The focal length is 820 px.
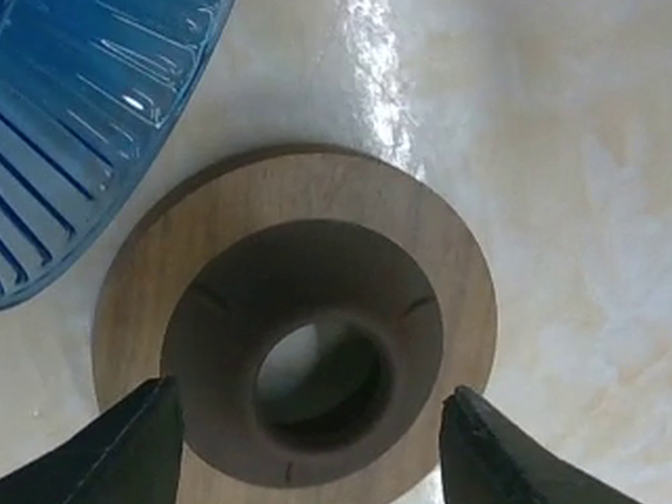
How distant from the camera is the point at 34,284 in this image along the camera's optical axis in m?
0.146

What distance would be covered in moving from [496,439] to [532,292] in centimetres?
11.7

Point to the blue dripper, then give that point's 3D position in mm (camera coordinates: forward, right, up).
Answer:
(5,5), at (89, -36, 27)

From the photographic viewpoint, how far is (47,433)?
0.195m

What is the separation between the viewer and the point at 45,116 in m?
0.166

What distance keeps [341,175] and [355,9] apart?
38 mm

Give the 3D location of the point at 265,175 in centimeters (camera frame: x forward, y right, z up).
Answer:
(18.0, -1.6, 1.7)

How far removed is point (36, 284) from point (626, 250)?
158 mm

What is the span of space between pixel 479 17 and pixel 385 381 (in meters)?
0.089

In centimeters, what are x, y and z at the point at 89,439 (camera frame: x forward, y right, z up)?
(11.0, -3.4, -2.6)

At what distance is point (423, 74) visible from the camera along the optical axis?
197mm

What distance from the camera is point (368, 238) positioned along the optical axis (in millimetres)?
190

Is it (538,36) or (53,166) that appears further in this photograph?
(538,36)

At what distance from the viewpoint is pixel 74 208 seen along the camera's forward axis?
164 mm

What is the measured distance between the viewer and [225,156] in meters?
0.189

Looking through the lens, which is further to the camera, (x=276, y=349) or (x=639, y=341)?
(x=639, y=341)

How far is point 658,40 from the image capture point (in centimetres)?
21.3

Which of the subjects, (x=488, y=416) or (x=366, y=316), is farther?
(x=366, y=316)
